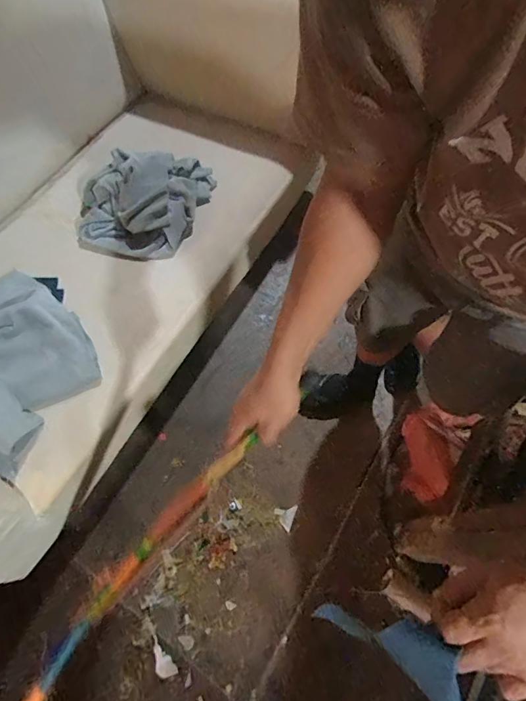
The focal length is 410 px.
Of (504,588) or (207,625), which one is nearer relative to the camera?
(504,588)

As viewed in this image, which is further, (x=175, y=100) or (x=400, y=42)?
(x=175, y=100)

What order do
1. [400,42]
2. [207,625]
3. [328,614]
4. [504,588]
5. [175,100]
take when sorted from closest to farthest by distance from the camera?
[400,42] → [504,588] → [328,614] → [207,625] → [175,100]

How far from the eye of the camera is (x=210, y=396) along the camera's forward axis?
118.5cm

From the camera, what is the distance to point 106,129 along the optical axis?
1213 mm

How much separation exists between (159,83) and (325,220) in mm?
1217

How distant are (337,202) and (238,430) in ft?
0.939

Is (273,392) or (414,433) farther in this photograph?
(414,433)

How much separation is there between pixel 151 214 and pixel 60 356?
0.418m

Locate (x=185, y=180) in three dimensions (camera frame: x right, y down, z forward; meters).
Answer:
(-0.217, -0.469, 1.094)

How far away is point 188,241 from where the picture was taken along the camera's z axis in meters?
1.078

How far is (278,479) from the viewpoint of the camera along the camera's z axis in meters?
1.151

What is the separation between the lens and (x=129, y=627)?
96.7 centimetres

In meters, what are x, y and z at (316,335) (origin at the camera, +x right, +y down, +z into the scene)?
(0.056, -0.019, 0.457)

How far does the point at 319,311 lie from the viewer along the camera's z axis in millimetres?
452

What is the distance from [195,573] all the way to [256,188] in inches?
41.01

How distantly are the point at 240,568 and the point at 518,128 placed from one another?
106.2 centimetres

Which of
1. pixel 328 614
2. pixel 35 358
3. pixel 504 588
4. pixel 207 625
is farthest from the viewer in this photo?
pixel 207 625

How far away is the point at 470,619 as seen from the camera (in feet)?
1.254

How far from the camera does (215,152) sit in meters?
1.222

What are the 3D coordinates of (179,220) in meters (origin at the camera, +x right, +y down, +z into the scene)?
(-0.225, -0.347, 1.061)

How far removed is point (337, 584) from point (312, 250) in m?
0.905

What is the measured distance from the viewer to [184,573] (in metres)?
1.032
